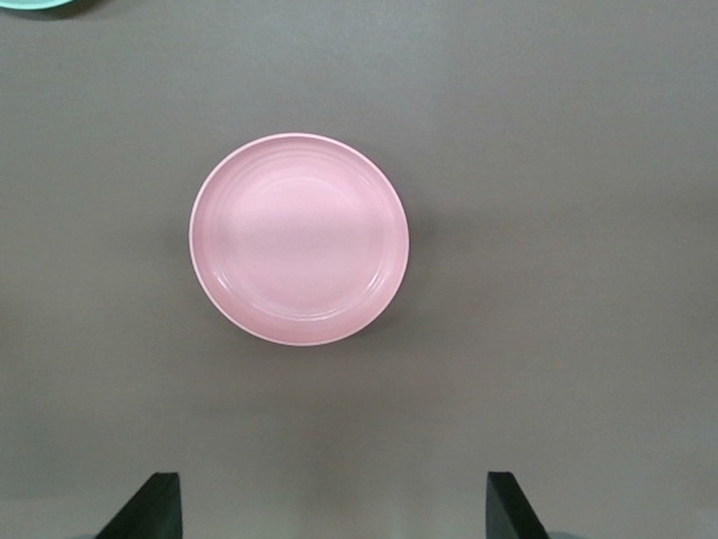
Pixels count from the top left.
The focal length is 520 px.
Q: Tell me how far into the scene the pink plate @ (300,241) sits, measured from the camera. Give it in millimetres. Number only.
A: 489
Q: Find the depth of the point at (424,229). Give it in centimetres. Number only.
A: 49.2
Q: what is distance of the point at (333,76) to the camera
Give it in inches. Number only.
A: 17.8
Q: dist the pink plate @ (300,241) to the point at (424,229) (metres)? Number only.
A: 0.118
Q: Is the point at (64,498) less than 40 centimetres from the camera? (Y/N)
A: N
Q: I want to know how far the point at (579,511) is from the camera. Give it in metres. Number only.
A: 0.594
